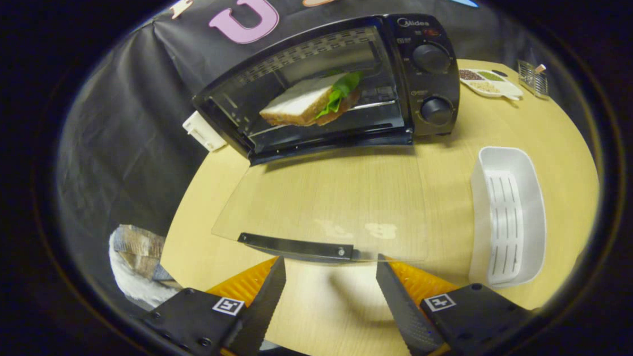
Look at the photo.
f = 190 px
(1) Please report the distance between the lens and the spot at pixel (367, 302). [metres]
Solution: Its depth is about 0.141 metres.
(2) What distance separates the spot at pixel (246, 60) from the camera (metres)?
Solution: Around 0.157 metres.
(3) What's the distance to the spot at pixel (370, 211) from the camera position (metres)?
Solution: Maybe 0.208 metres.
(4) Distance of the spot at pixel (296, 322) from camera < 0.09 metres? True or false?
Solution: False
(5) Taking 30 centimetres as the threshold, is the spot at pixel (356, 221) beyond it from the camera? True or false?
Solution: False
